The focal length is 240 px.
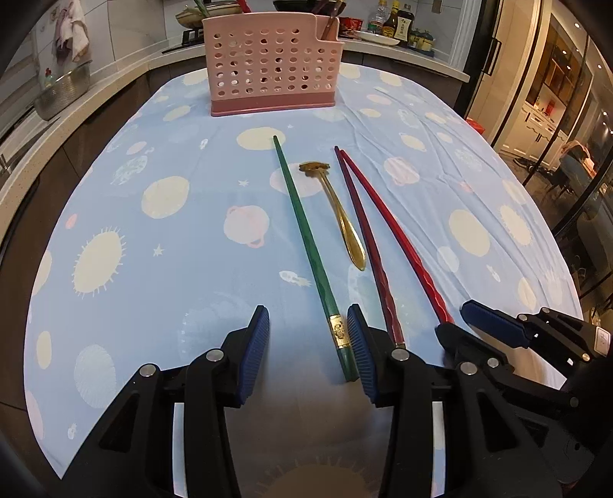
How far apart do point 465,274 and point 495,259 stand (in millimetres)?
54

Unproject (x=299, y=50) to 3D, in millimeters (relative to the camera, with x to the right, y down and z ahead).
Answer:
(-9, -251, 220)

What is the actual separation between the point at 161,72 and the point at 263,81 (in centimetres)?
69.8

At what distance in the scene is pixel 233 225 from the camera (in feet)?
0.553

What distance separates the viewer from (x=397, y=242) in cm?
17.2

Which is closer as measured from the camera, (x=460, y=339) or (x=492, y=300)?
(x=460, y=339)

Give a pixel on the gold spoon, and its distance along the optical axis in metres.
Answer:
[337, 209], 0.183 metres

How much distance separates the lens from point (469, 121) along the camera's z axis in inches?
41.92

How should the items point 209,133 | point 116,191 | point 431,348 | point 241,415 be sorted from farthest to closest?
point 209,133 > point 116,191 > point 431,348 > point 241,415

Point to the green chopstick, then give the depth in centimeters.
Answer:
[307, 245], 16.3 centimeters

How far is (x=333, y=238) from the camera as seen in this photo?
0.169 meters

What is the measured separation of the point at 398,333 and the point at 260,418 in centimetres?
9.4

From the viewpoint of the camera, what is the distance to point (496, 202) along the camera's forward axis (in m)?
0.221

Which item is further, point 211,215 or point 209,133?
point 209,133

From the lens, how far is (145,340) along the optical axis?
115mm

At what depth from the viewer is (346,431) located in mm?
98

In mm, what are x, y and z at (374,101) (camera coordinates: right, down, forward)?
(116, -254, 339)

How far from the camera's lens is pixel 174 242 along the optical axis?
0.513ft

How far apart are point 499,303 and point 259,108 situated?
14.01 inches
